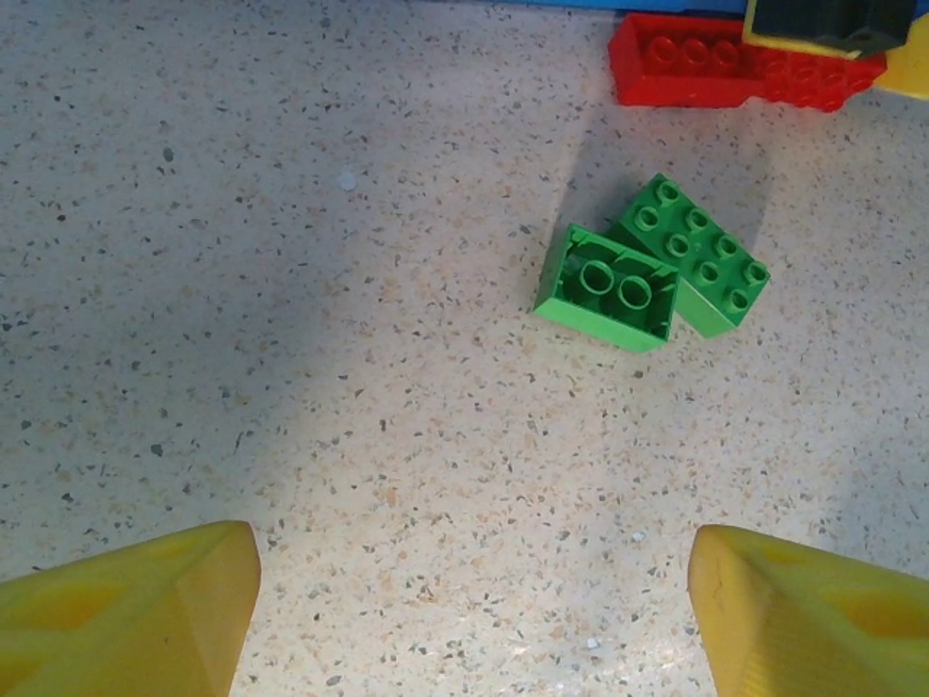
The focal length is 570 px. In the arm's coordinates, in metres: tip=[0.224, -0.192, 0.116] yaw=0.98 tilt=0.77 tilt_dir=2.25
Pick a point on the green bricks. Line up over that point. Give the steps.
Green bricks: pixel (653, 267)
Where the gripper would land: (388, 523)
Gap right in the picture ≈ 0.097 m
Gap up in the picture ≈ 0.095 m
Picture right, in the arm's axes = (cos(yaw), sin(yaw)) = (cos(0.98), sin(0.98)) = (0.557, 0.830)
Picture up, in the arm's axes = (-sin(yaw), cos(yaw)) = (-0.830, 0.557)
Move = gap right × picture right + gap up × picture up = 0.097 × (0.557, 0.830) + 0.095 × (-0.830, 0.557) = (-0.025, 0.133) m
Goal = tip + move = (0.224, -0.192) + (-0.025, 0.133) = (0.199, -0.059) m
Length of the move = √((-0.025)² + 0.133²) = 0.135 m
Already lined up (within 0.02 m)? 0.135 ≥ 0.02, so no
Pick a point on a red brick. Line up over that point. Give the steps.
Red brick: pixel (726, 66)
Where the gripper would land: (388, 523)
Gap right in the picture ≈ 0.136 m
Gap up in the picture ≈ 0.191 m
Picture right, in the arm's axes = (cos(yaw), sin(yaw)) = (cos(0.98), sin(0.98)) = (0.557, 0.830)
Picture up, in the arm's axes = (-sin(yaw), cos(yaw)) = (-0.830, 0.557)
Move = gap right × picture right + gap up × picture up = 0.136 × (0.557, 0.830) + 0.191 × (-0.830, 0.557) = (-0.083, 0.219) m
Goal = tip + move = (0.224, -0.192) + (-0.083, 0.219) = (0.141, 0.027) m
Length of the move = √((-0.083)² + 0.219²) = 0.234 m
Already lined up (within 0.02 m)? 0.234 ≥ 0.02, so no
